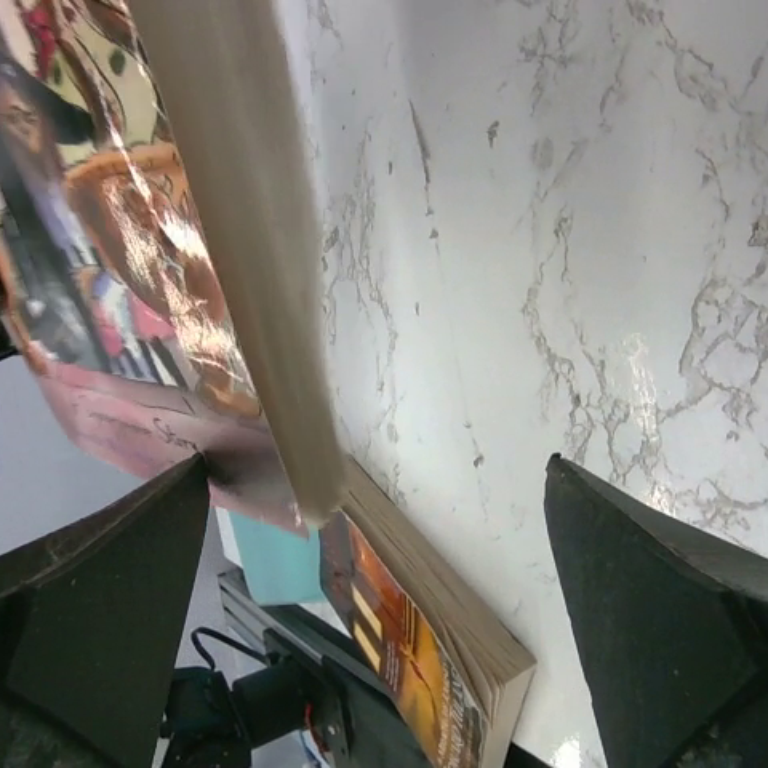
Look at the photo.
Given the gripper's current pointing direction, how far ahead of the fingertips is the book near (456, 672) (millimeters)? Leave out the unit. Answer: 9
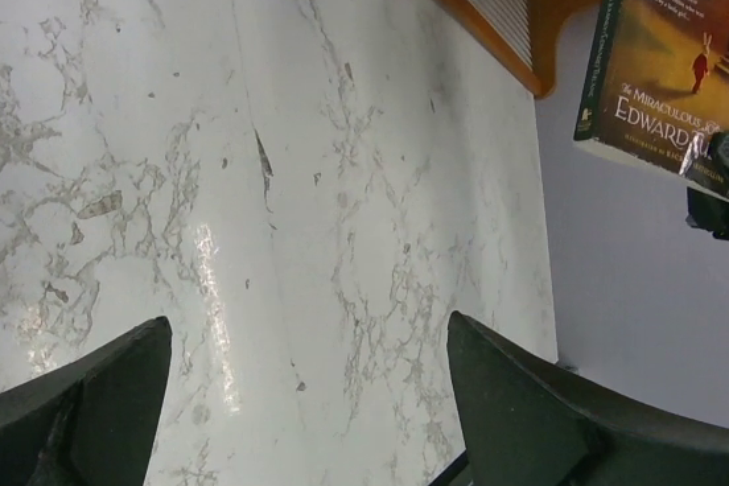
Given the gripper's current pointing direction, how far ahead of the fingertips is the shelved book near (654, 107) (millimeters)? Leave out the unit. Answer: 158
